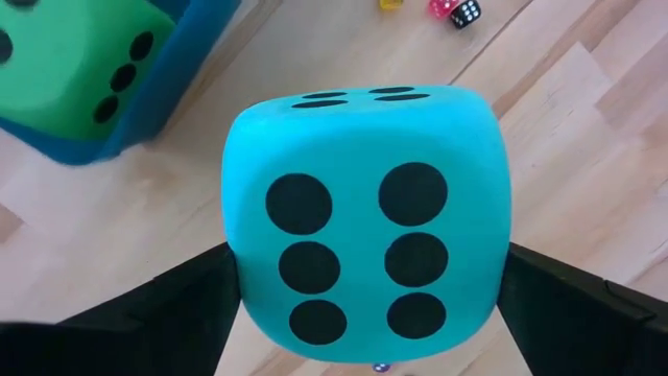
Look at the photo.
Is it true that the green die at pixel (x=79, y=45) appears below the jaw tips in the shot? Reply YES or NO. NO
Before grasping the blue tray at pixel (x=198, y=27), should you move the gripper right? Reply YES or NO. NO
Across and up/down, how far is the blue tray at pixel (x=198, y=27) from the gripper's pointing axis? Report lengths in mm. Left: 88 millimeters, up: 77 millimeters
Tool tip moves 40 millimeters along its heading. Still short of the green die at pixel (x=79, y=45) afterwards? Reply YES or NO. YES
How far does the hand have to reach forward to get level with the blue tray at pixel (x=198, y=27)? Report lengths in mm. 110 millimeters
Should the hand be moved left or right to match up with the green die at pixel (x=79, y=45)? Left
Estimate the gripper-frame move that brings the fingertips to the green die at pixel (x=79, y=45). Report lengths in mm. Left: 122 millimeters, up: 65 millimeters, forward: 61 millimeters
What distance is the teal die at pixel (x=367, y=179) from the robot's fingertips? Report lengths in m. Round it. 0.03 meters
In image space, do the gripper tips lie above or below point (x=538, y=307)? Above
